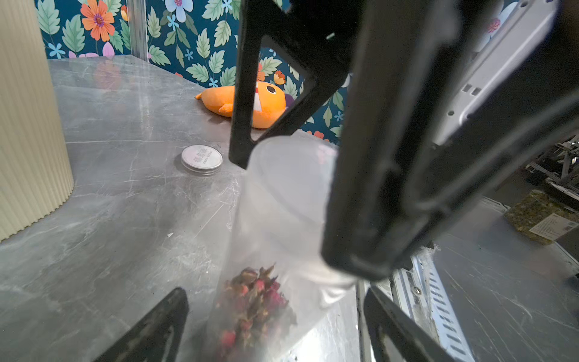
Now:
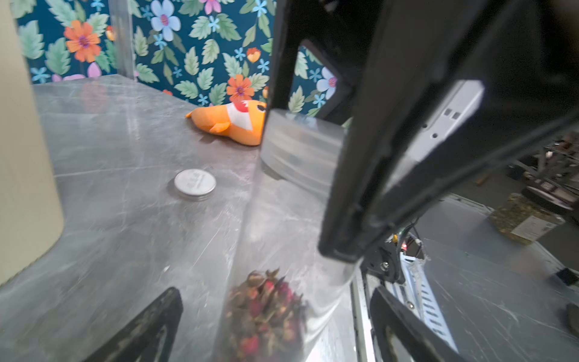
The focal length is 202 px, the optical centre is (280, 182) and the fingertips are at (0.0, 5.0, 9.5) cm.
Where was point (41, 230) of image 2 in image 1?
[51, 187]
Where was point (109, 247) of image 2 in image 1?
[116, 211]
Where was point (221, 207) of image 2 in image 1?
[227, 184]
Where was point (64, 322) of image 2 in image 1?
[68, 274]
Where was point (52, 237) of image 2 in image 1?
[61, 197]
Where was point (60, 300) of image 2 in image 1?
[66, 254]
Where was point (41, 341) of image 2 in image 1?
[46, 289]
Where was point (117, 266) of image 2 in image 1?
[122, 229]
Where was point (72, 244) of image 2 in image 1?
[80, 205]
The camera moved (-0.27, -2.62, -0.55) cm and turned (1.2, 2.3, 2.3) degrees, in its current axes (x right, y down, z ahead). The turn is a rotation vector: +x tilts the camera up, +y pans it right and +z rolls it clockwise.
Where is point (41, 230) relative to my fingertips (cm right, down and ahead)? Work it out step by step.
Same point in image 1: (51, 187)
Lens distortion: small, but non-square pixels can throw off triangulation
Depth by eye: about 19.7 cm
Right of the camera: about -23.3 cm
Down from the camera: about 4.4 cm
From the fingertips = (right, down, depth) - fingertips = (-23.3, 4.4, 19.7) - (0.0, 5.0, 9.5) = (-23.3, -0.6, 10.2) cm
Would the fingertips close on that exact spot? no
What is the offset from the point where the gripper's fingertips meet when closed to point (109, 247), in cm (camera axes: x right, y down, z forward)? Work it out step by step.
Same point in image 1: (116, 211)
Lens distortion: small, but non-square pixels can throw off triangulation
Depth by eye: about 23.1 cm
Right of the camera: about -19.4 cm
Down from the camera: about 7.0 cm
From the fingertips = (right, down, depth) - fingertips = (-19.4, 7.0, 23.1) - (0.0, 5.0, 9.5) = (-19.4, 2.0, 13.6) cm
Would the fingertips close on that exact spot? no
